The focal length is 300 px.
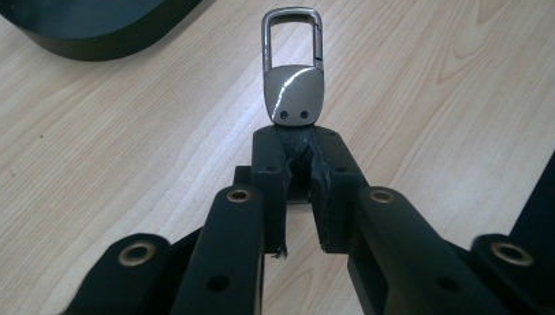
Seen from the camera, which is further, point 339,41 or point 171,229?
point 339,41

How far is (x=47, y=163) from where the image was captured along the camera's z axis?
213mm

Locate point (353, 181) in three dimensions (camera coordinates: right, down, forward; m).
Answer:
(0.022, 0.007, 0.085)

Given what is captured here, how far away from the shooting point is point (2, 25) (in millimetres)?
238

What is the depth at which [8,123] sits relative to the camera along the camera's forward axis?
219 millimetres

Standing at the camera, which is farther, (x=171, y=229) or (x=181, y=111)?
(x=181, y=111)

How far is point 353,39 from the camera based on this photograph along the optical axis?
0.246 meters

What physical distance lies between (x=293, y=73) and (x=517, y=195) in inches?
8.22

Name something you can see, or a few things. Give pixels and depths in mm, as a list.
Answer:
- key fob (295, 84): 119 mm

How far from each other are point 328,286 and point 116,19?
26.4cm

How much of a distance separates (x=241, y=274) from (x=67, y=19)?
28.2 cm

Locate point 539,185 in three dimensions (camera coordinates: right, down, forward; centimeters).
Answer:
(19.6, 2.1, 22.2)

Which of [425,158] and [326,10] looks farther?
[326,10]

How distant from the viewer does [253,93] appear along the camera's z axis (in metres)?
0.231

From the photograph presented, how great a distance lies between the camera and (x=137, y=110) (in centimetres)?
22.5

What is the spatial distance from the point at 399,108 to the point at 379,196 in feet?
0.575

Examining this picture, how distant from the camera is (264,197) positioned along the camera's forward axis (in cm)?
8.6

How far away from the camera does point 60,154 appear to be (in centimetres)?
21.5
